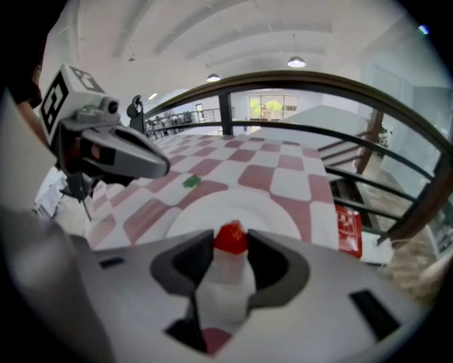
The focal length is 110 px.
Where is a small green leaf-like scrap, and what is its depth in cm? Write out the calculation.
Location: (192, 182)
Opposite edges: (184, 187), (199, 177)
Span in the image = √((199 − 184)² + (187 − 177)²) = 18 px
Actual span ≈ 4.2 cm
Depth = focal length × actual span ÷ span in the image = 110 × 4.2 ÷ 18 = 25.7 cm
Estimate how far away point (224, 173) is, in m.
0.266
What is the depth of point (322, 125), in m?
1.307
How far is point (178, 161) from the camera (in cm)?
35.0
